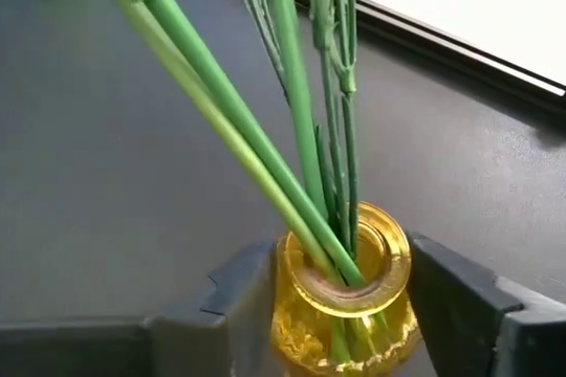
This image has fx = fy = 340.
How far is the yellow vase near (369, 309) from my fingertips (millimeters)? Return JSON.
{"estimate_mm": 22}
